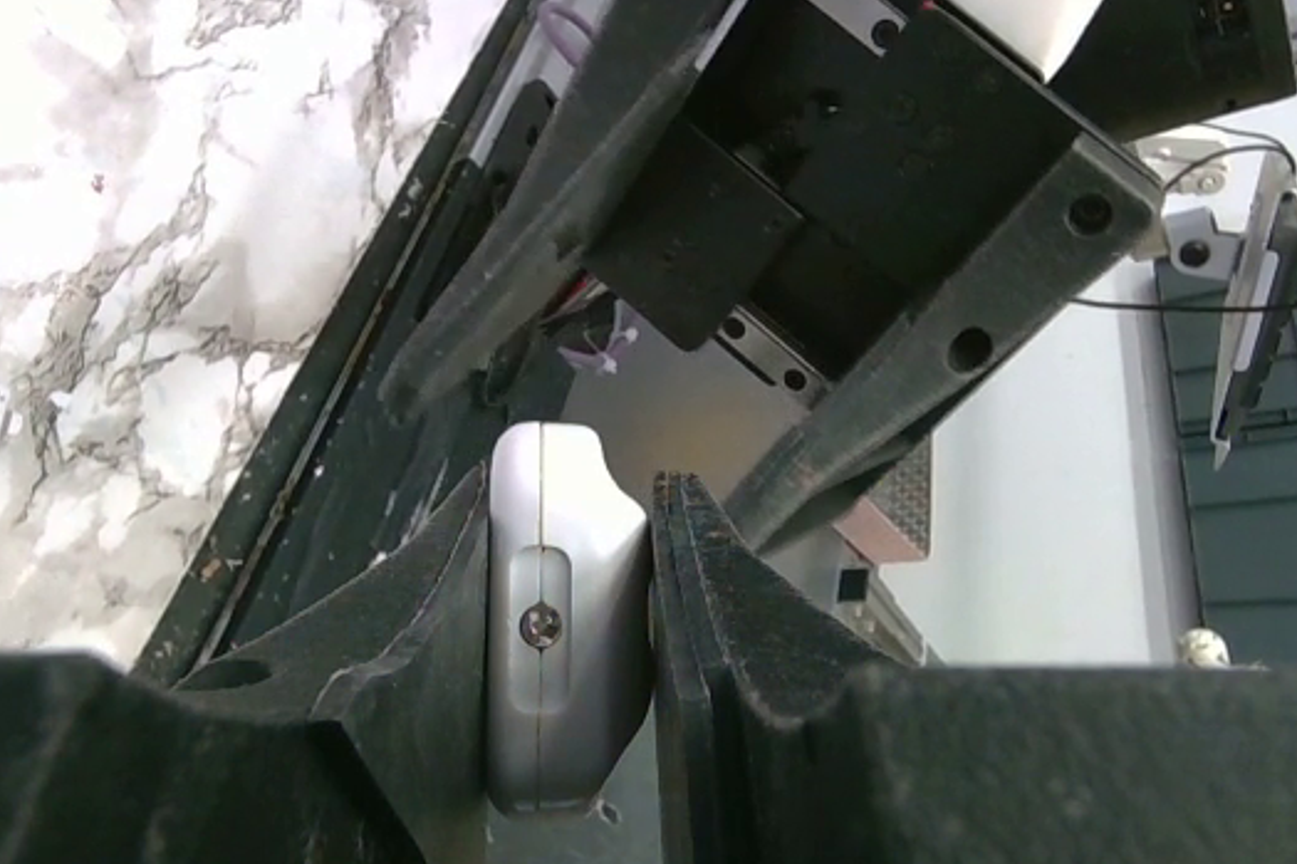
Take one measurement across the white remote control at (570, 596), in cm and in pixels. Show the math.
Physical span ~ 4.4 cm
Endpoints: (570, 427), (570, 808)
Apparent span = 808 - 427 = 381 px
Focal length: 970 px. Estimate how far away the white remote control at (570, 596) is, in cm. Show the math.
Depth = focal length * physical span / apparent span = 970 * 4.4 / 381 = 11.2 cm
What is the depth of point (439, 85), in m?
0.528
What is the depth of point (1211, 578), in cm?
208.1
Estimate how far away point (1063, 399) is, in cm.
211.7
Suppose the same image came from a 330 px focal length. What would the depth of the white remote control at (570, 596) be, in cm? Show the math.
Depth = focal length * physical span / apparent span = 330 * 4.4 / 381 = 3.8 cm
